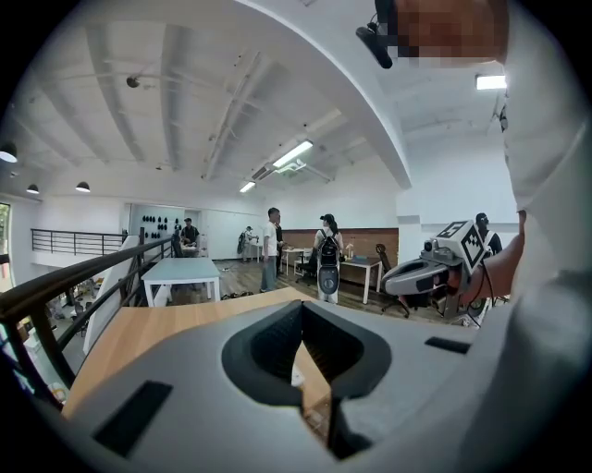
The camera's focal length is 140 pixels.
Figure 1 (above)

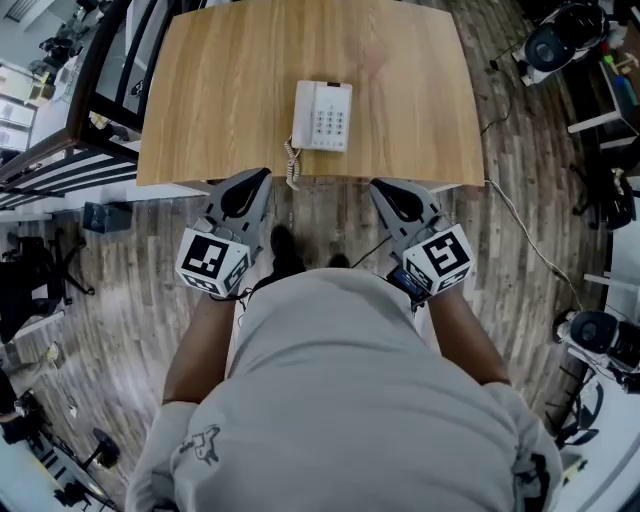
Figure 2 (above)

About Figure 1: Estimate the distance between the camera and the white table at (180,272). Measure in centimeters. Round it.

Looks like 124 centimetres.

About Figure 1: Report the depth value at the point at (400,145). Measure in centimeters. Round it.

Somewhere near 149 centimetres.

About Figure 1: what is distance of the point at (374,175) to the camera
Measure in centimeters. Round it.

Maybe 284 centimetres.

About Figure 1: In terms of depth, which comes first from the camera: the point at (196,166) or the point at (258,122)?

I'd say the point at (258,122).

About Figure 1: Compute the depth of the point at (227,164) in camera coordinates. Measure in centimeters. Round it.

406 centimetres from the camera.

